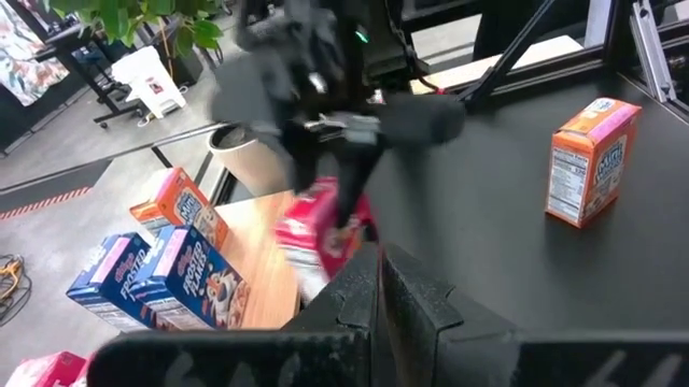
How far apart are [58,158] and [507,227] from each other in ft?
15.510

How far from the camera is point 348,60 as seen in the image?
0.735 feet

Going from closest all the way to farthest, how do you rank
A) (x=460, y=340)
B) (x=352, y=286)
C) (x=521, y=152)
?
1. (x=460, y=340)
2. (x=352, y=286)
3. (x=521, y=152)

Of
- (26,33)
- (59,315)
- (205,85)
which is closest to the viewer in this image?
(59,315)

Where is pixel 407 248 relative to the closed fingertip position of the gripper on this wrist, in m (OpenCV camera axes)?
(0.067, 0.048, 0.341)

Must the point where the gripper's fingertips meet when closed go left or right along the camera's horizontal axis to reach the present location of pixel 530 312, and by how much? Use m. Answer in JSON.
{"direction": "right", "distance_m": 0.173}

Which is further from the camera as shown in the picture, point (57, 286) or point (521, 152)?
point (57, 286)

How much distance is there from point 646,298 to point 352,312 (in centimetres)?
38.7

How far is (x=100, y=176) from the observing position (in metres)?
3.091

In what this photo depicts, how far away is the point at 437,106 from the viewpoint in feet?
0.636

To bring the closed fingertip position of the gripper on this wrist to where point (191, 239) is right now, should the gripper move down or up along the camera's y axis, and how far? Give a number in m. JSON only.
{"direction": "down", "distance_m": 0.023}

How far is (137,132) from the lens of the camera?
140.96 inches

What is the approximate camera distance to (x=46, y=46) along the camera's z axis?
3.321 meters

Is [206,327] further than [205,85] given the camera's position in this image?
No

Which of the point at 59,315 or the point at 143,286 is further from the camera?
the point at 59,315

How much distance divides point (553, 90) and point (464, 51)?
2.242 m

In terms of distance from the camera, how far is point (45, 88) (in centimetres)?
472.9

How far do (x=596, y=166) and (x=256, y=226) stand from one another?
42.0 centimetres

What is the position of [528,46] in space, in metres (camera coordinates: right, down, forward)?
(0.286, -0.238, 0.548)

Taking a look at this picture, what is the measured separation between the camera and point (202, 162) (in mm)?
2703

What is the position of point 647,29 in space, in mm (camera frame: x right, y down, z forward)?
(435, -243, 501)

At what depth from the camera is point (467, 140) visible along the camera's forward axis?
56.4 centimetres

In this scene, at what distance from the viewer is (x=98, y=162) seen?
3.352 metres

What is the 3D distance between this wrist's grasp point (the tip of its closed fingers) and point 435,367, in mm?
51

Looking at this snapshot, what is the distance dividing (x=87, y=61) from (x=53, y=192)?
1.522 metres

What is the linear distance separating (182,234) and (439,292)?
1.067 ft

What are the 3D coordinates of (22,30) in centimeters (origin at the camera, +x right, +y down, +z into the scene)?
(-421.4, -215.3, 448.3)
